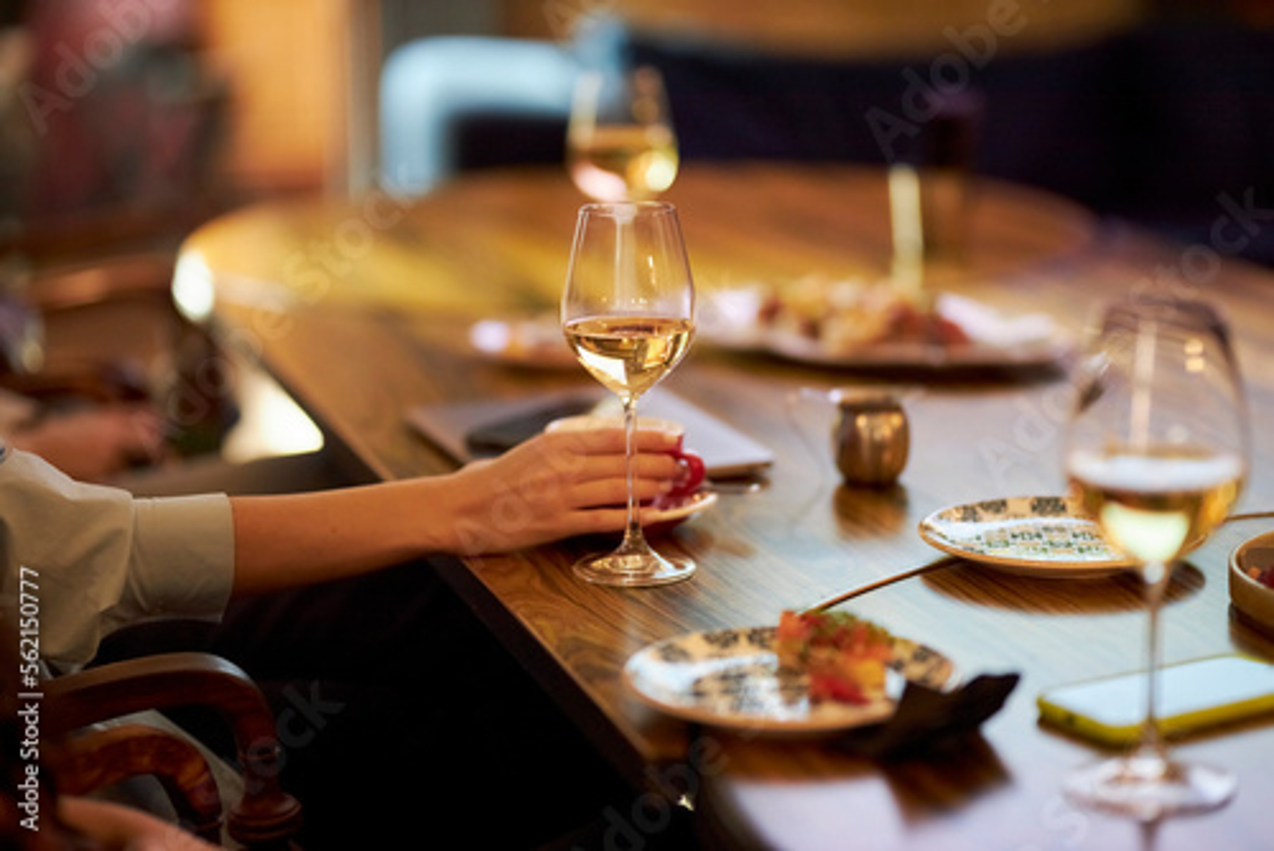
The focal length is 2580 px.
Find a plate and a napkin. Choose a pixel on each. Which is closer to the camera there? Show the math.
Plate: pixel (913, 355), depth ≈ 189.3 cm
Napkin: pixel (931, 717), depth ≈ 113.8 cm
Comparison: 113.8 < 189.3
Answer: napkin
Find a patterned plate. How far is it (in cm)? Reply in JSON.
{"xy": [760, 684], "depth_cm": 119.9}
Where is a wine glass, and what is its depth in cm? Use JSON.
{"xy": [1158, 503], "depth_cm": 107.5}
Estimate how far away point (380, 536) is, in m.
1.450
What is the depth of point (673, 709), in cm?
116.7
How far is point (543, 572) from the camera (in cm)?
140.3
